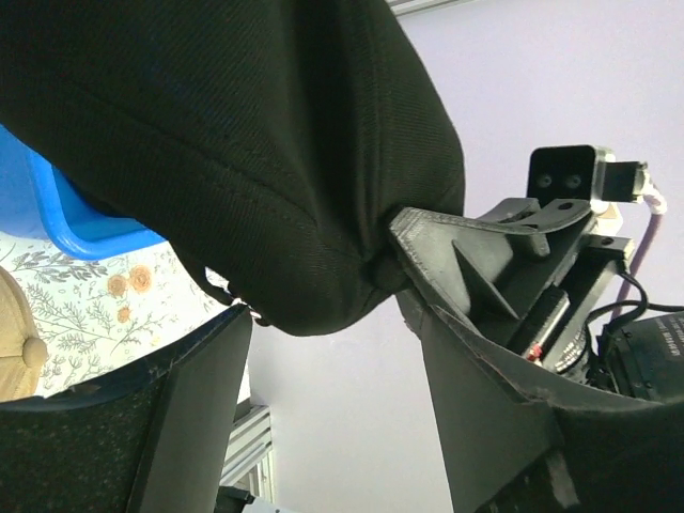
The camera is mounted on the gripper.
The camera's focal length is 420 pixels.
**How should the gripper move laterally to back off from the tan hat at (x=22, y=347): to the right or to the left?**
right

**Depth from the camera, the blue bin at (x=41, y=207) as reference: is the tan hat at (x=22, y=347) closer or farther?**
closer

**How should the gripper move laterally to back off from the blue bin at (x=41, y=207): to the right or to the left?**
right

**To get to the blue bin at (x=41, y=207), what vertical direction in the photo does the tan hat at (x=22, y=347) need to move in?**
up

